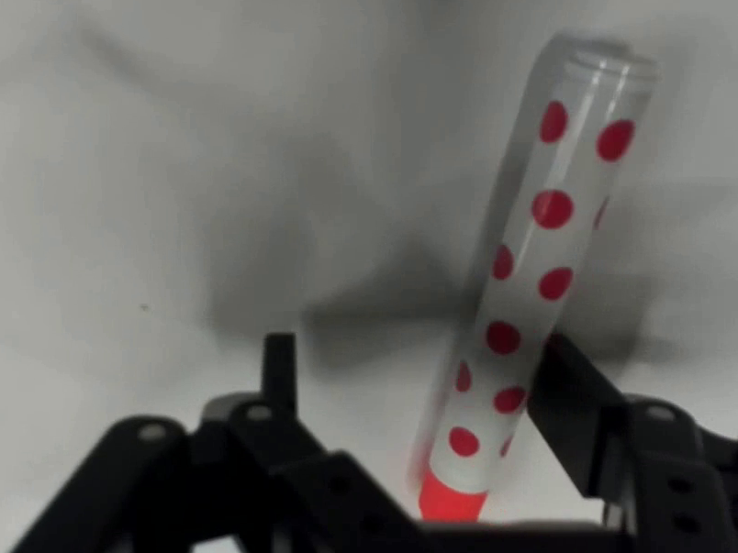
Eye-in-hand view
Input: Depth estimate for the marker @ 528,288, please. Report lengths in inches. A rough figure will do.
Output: 6
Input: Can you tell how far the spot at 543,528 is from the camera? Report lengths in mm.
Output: 98
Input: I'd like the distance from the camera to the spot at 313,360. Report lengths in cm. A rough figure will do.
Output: 17
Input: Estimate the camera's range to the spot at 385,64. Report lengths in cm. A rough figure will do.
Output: 14
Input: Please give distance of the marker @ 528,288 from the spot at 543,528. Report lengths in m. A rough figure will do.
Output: 0.06
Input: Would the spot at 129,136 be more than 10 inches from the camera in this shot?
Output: no
